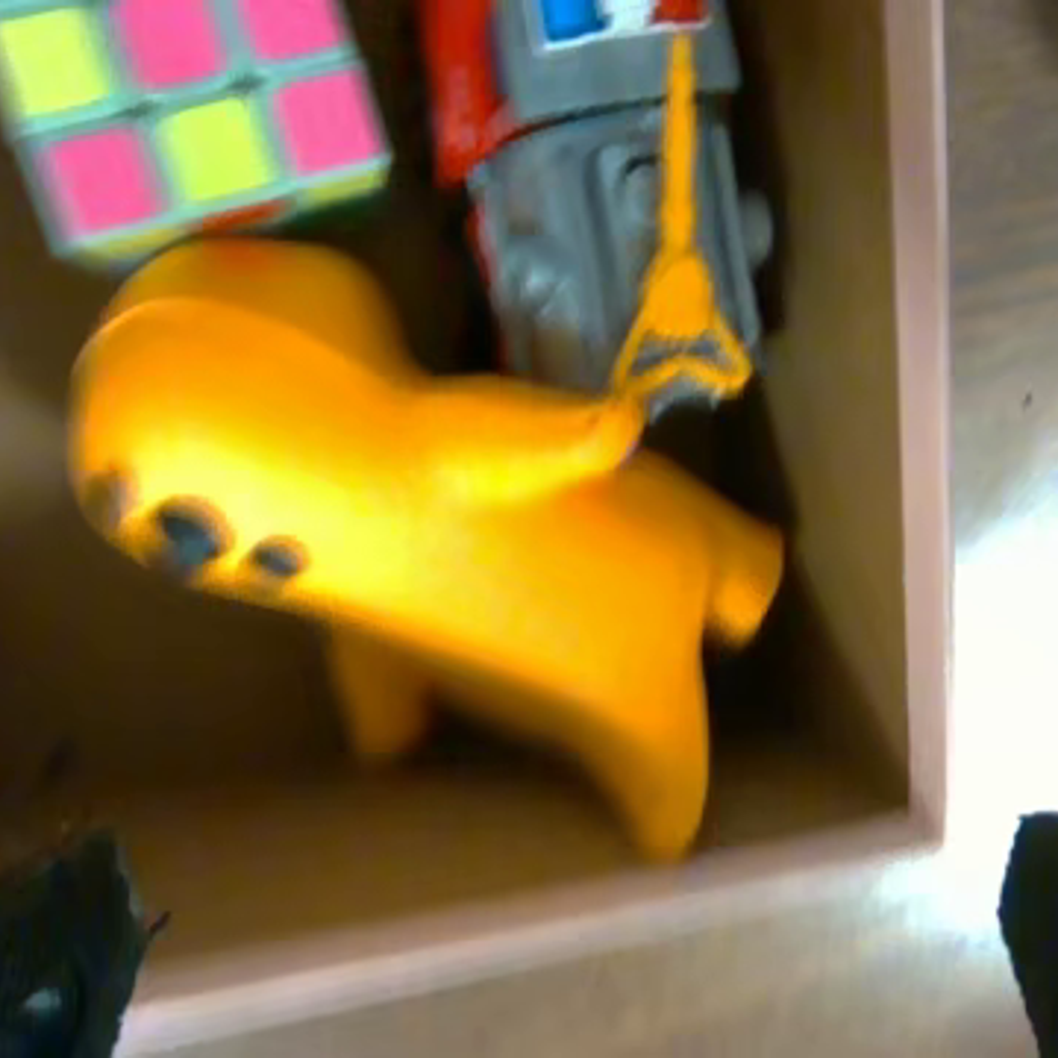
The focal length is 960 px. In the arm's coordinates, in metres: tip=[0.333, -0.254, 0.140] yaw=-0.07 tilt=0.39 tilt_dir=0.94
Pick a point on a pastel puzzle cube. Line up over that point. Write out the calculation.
Pastel puzzle cube: at (189, 119)
Going straight down, the gripper lands at: (482, 653)
Offset right in the picture ~ -0.049 m
Offset up in the picture ~ 0.094 m
Picture right, in the arm's axes = (cos(yaw), sin(yaw)) = (cos(-0.07), sin(-0.07)) = (0.998, -0.070)
Picture up, in the arm's axes = (-sin(yaw), cos(yaw)) = (0.070, 0.998)
Move = offset right * picture right + offset up * picture up = -0.049 * (0.998, -0.070) + 0.094 * (0.070, 0.998) = (-0.042, 0.097) m
Goal = tip + move = (0.333, -0.254) + (-0.042, 0.097) = (0.291, -0.157) m
Length of the move = sqrt((-0.042)**2 + 0.097**2) = 0.106 m
Lined up to begin with (within 0.02 m)? 0.106 >= 0.02, so no
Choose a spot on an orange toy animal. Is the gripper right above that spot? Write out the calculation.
Orange toy animal: at (445, 512)
Going straight down, the gripper lands at: (482, 653)
Offset right in the picture ~ -0.007 m
Offset up in the picture ~ 0.027 m
Picture right, in the arm's axes = (cos(yaw), sin(yaw)) = (cos(-0.07), sin(-0.07)) = (0.998, -0.070)
Picture up, in the arm's axes = (-sin(yaw), cos(yaw)) = (0.070, 0.998)
Move = offset right * picture right + offset up * picture up = -0.007 * (0.998, -0.070) + 0.027 * (0.070, 0.998) = (-0.005, 0.027) m
Goal = tip + move = (0.333, -0.254) + (-0.005, 0.027) = (0.328, -0.227) m
Length of the move = sqrt((-0.005)**2 + 0.027**2) = 0.027 m
Lined up (within 0.02 m)? 0.027 >= 0.02, so no
